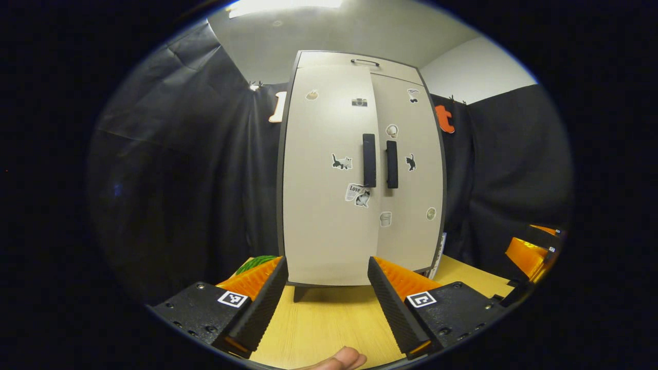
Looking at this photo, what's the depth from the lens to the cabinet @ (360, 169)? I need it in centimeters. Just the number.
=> 35.8
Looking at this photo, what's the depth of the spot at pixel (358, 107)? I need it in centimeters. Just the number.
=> 36.7
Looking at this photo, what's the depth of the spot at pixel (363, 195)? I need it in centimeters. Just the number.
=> 35.4
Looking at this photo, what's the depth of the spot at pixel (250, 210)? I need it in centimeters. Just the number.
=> 92.3
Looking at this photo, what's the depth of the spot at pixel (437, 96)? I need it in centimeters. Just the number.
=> 90.2
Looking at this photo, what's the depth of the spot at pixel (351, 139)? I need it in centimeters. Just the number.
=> 36.5
